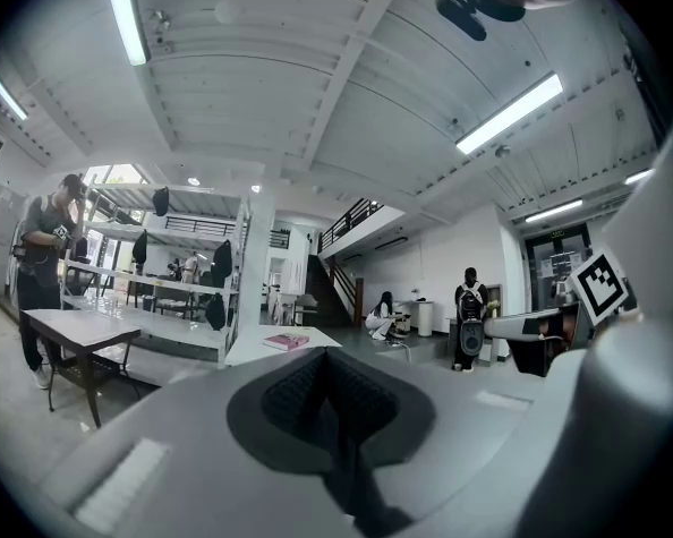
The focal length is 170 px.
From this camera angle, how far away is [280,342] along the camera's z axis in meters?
0.816

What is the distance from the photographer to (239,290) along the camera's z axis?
163.3 cm

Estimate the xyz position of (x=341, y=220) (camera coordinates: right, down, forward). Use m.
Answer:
(0.223, -2.038, 6.945)

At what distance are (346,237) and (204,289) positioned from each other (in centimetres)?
491.3

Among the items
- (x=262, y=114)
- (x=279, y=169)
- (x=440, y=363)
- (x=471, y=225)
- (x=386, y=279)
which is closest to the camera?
(x=262, y=114)

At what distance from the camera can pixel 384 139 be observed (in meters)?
1.755

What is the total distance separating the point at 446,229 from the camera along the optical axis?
3.572 meters

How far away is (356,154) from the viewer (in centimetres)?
205.0

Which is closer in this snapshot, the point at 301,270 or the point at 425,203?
the point at 425,203

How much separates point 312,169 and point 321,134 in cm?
64.2

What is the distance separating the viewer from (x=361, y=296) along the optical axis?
4560 mm

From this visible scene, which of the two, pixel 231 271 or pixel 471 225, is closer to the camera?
pixel 231 271

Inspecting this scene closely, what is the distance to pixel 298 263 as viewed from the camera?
4.487m

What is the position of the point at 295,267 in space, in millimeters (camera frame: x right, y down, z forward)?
(-1170, -30, 4726)

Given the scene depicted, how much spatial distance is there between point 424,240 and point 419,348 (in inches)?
107.41

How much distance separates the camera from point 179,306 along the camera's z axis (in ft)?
5.282

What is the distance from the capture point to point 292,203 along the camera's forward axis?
7.652 m

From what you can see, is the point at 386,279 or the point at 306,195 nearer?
the point at 386,279

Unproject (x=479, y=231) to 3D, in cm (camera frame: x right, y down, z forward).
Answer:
(288.9, -72.6, 285.4)

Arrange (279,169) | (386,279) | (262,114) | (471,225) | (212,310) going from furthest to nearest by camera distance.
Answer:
1. (386,279)
2. (471,225)
3. (279,169)
4. (262,114)
5. (212,310)

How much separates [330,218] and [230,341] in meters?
7.807

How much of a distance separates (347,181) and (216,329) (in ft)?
8.000

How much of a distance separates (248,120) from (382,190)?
2.178 m
